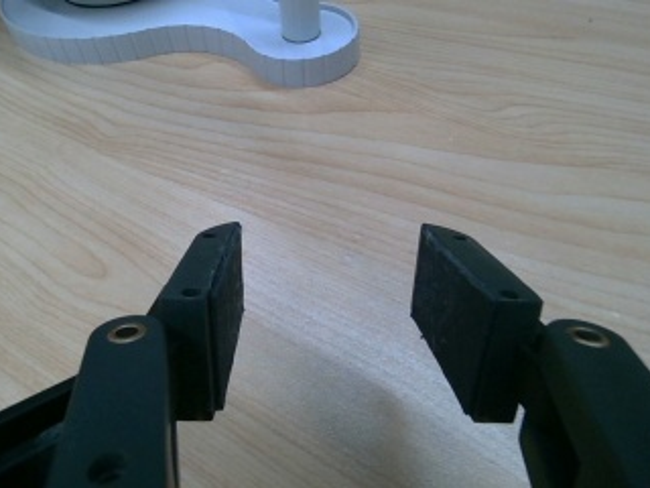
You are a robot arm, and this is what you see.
Is point x=228, y=312 more remote from the camera than point x=261, y=428?
[a] Yes
[b] No
Answer: b
Camera distance of point x=159, y=19?
[a] 36.1 in
[b] 9.4 in
[c] 18.4 in
[d] 70.7 in
Answer: b
Need depth of point x=346, y=118 from the camera.
[a] 5.0 in
[b] 8.0 in
Answer: b
What depth would a depth sensor at the camera report for point x=33, y=210?
[a] 10.4 in
[b] 6.7 in
Answer: b
I'd like the distance from the camera to point x=366, y=186.
[a] 13.5 in
[b] 6.9 in
Answer: b
what depth is point x=301, y=186 at
[a] 3.2 in
[b] 15.0 in
[c] 7.0 in
[d] 32.2 in
Answer: c
